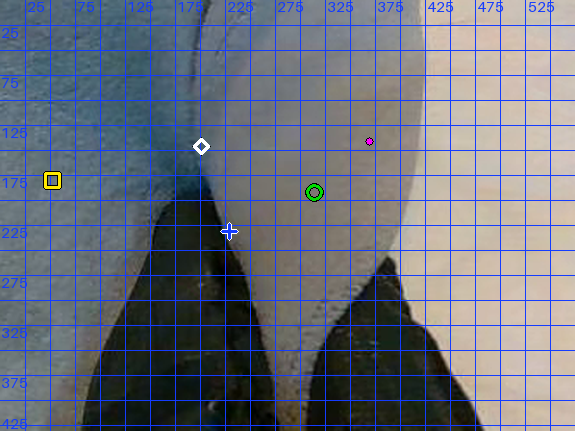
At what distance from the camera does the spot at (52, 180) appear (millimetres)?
85 millimeters.
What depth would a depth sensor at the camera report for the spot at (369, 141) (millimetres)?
79 millimeters.
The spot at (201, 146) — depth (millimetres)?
93 millimeters.
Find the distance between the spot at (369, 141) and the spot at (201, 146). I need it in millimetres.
25 millimeters.
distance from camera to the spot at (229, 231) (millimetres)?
82 millimeters.
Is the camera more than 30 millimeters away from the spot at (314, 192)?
Yes.
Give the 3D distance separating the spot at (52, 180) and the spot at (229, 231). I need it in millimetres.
23 millimeters.
